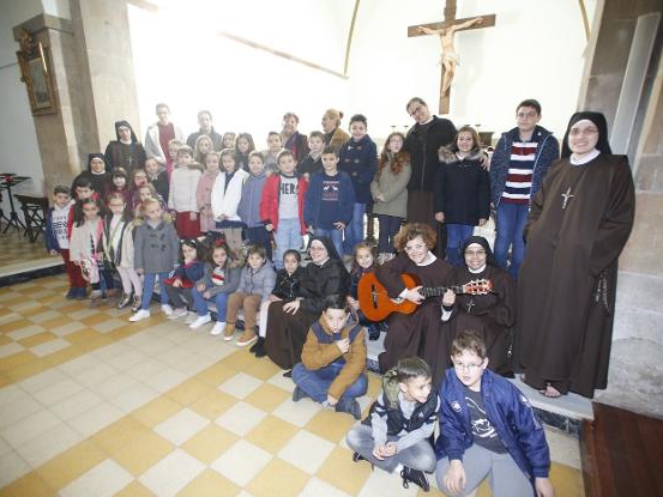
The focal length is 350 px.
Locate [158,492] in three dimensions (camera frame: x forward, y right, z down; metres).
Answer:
(2.33, -1.13, 1.61)

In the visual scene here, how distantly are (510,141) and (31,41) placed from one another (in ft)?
27.6

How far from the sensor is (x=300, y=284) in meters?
3.85

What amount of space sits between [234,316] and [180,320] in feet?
3.24

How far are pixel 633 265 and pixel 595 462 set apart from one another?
1455 mm

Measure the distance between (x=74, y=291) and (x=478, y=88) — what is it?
1116 centimetres

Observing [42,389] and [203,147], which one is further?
[203,147]

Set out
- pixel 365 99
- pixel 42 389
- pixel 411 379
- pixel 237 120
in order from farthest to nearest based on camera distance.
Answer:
pixel 365 99 → pixel 237 120 → pixel 42 389 → pixel 411 379

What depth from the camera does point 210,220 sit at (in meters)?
5.20

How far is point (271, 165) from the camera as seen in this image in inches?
196

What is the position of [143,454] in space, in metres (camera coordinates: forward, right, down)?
(2.63, -1.39, 1.53)

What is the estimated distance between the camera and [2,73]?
8260 millimetres

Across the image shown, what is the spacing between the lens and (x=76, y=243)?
16.7 feet

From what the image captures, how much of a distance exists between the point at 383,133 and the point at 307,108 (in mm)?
3015

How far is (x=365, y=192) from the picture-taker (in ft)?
14.9

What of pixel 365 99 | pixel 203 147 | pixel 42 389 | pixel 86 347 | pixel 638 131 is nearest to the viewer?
pixel 638 131

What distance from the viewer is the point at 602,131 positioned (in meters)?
2.45

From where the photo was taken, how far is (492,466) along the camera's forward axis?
85.2 inches

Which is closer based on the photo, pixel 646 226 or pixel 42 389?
pixel 646 226

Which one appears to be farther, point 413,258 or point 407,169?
point 407,169

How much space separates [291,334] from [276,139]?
280cm

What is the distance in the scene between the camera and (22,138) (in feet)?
27.4

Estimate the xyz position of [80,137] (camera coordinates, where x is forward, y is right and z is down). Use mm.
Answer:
(6802, -4773, -2129)
